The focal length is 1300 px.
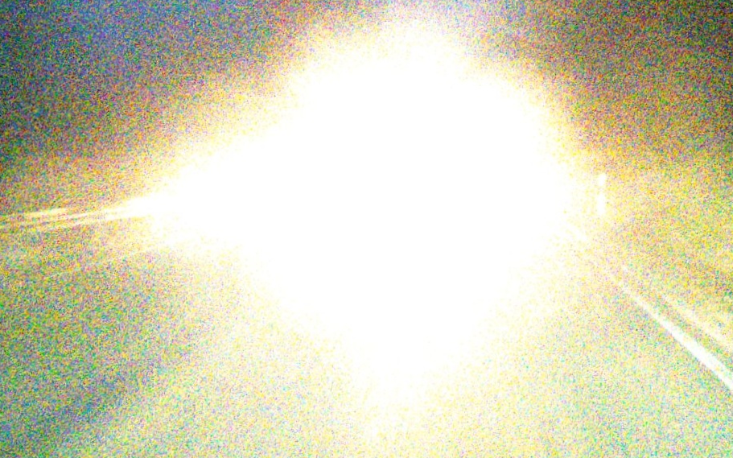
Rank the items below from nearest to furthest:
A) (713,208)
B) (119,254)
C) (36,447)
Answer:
1. (36,447)
2. (119,254)
3. (713,208)

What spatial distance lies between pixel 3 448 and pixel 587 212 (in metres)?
22.1

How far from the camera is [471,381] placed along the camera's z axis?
28.7ft

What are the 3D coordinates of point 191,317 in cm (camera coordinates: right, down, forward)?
(-157, 76, 1203)

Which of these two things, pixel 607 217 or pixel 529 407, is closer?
pixel 529 407

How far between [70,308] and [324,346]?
12.5 feet

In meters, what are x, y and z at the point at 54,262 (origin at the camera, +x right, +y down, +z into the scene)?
(-4.54, 0.45, 19.53)

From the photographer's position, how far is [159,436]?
7.20m

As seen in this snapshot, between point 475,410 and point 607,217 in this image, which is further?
point 607,217

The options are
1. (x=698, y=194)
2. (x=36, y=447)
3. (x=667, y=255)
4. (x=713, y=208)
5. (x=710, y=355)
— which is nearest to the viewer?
(x=36, y=447)

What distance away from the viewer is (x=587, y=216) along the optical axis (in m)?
27.8

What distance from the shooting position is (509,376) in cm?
880

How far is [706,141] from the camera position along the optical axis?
38.3 meters

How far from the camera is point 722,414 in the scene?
761 centimetres

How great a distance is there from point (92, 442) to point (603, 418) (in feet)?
9.40

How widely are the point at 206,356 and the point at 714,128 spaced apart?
30672 millimetres

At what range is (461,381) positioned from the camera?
28.4 feet

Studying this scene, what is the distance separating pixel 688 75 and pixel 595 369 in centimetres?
3210

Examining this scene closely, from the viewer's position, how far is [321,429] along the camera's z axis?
7.21m

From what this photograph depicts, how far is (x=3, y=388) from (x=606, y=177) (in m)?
20.6

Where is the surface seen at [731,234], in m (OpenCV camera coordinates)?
(5.21, 0.08, 18.21)

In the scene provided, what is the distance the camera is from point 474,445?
7.00 meters

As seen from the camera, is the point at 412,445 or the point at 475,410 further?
the point at 475,410
